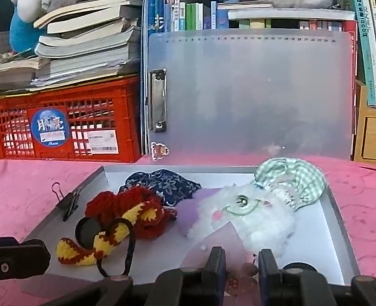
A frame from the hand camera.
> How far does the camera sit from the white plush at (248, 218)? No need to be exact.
around 27 cm
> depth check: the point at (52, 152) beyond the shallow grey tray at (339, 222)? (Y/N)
Y
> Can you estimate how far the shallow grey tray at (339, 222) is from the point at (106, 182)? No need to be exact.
around 31 cm
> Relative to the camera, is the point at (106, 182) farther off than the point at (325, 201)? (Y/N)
Y
